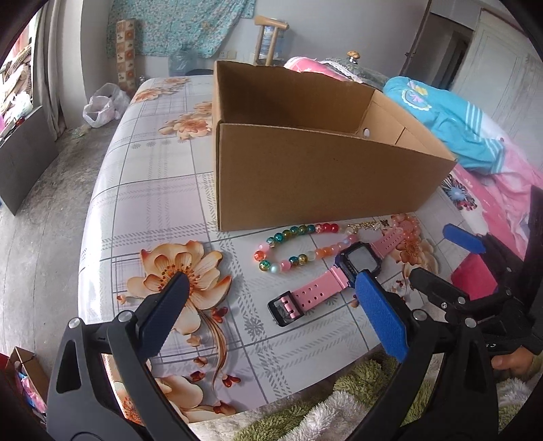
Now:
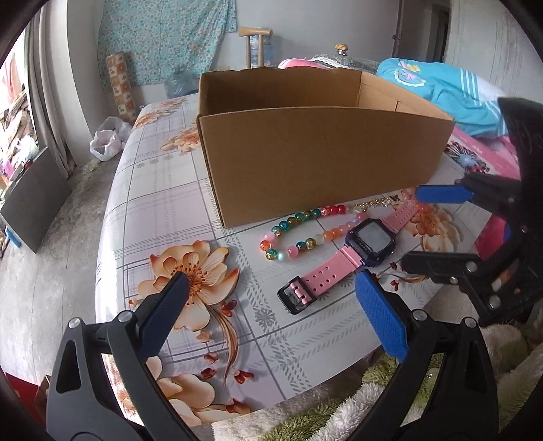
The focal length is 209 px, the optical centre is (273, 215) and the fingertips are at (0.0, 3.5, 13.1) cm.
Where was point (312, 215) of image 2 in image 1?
[306, 230]
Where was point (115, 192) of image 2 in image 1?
[107, 172]
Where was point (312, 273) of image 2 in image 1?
[301, 289]
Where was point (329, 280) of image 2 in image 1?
[317, 298]
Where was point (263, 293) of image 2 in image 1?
[253, 303]
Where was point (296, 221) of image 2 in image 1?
[291, 234]
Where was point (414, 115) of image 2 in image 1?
[422, 154]
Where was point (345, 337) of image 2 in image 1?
[325, 350]
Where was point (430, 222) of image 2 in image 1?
[413, 251]
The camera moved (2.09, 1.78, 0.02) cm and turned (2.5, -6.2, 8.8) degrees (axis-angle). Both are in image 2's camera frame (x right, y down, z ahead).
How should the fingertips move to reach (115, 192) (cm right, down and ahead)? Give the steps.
Same point in image 1: (107, 172)
Lens distortion: too large to triangulate
Estimated depth ≈ 23.7 cm
Right of the camera ≈ -22.7 cm
Down from the camera ≈ -3.4 cm
From the fingertips = (right, down, depth) - fingertips = (-22.7, -3.4, 23.7) - (0.0, 3.5, 13.1) = (-22.7, -6.9, 10.6) cm
Would closing now pinch that exact spot? no
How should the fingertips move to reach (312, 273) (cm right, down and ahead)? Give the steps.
Same point in image 1: (301, 289)
Lens distortion: too large to triangulate
Estimated depth ≈ 16.1 cm
Right of the camera ≈ 3.1 cm
Down from the camera ≈ 4.7 cm
From the fingertips = (right, down, depth) - fingertips = (3.1, 4.7, 16.1) - (0.0, 3.5, 13.1) = (3.1, 1.2, 3.0) cm
Would closing now pinch that exact spot? no
